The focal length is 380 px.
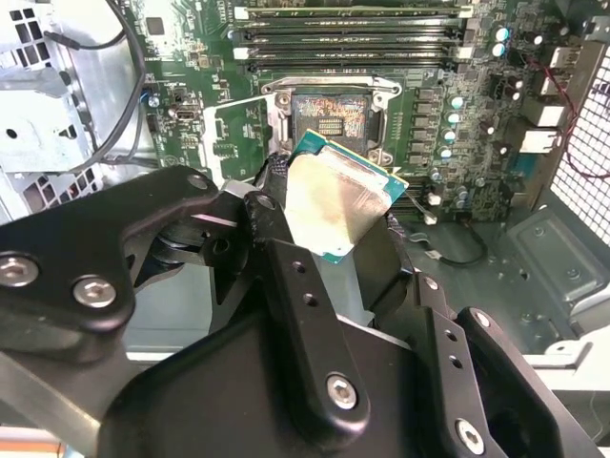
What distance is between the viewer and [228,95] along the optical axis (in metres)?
0.28

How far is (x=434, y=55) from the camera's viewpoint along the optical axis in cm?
26.1

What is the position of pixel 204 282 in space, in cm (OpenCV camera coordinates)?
(-7.5, 4.2, 28.7)

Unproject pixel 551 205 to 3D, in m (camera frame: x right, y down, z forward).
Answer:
(0.184, -0.016, 0.277)

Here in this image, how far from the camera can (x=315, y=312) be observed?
76 mm

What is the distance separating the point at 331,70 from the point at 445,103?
0.09 m

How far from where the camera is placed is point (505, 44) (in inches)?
10.06

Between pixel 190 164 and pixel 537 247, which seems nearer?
pixel 537 247

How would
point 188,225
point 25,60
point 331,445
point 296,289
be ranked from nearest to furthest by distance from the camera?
point 331,445 < point 296,289 < point 188,225 < point 25,60

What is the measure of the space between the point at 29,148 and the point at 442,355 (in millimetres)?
248

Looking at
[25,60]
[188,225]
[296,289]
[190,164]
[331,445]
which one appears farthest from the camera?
[190,164]

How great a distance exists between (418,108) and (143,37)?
0.20 m

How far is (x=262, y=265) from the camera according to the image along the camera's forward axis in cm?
9.0

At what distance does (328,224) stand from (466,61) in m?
0.19

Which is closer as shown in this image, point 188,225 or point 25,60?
point 188,225

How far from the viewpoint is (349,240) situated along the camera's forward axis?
0.15m

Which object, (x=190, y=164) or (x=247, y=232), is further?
(x=190, y=164)

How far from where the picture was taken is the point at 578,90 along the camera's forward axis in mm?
247

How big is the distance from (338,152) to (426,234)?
0.725ft

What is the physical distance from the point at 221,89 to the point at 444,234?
221 mm

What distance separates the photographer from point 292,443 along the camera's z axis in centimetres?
5.9

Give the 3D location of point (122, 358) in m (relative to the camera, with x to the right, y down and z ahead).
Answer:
(-0.031, 0.022, 0.064)

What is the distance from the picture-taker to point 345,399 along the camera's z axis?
0.06 meters
